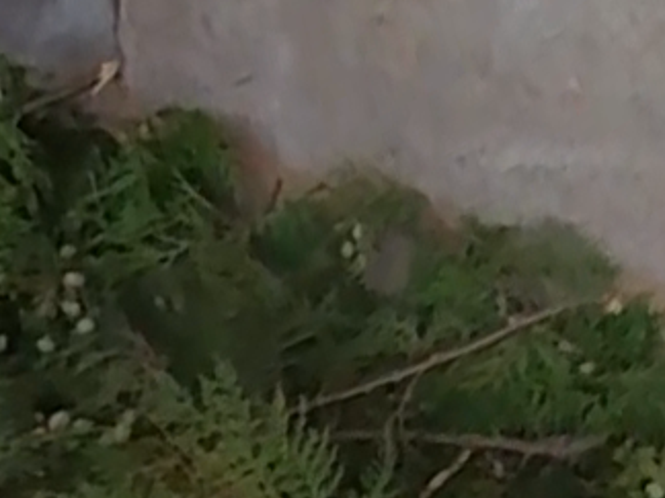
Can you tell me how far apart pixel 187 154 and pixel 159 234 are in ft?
0.535

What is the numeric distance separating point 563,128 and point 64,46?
62.3 centimetres

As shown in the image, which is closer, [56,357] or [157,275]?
[56,357]

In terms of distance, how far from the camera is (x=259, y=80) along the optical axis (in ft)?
4.065

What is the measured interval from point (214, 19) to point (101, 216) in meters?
0.247

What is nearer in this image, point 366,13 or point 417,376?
point 417,376

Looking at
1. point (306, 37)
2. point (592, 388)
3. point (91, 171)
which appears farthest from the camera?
point (306, 37)

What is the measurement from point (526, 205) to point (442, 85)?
15.6 cm

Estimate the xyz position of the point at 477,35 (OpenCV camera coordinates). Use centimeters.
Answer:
(13.5, -20.0, 109.9)

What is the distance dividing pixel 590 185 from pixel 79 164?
46.0cm

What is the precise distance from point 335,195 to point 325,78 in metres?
0.170

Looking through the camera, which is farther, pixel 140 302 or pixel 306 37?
pixel 306 37

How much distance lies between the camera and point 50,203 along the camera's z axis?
101.0 centimetres

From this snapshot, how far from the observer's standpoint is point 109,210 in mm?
1051

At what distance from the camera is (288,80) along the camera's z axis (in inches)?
48.81

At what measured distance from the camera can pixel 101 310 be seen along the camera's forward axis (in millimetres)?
924

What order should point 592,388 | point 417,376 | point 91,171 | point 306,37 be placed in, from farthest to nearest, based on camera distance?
point 306,37 → point 91,171 → point 592,388 → point 417,376

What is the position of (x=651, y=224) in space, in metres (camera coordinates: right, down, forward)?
(0.282, -0.022, 1.028)

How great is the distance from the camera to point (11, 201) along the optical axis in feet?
3.299

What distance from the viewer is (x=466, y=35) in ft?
3.651

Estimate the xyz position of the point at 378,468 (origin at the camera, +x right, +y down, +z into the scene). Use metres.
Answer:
(0.034, 0.159, 0.860)

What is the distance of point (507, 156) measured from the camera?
42.90 inches

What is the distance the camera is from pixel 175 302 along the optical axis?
1.007 m
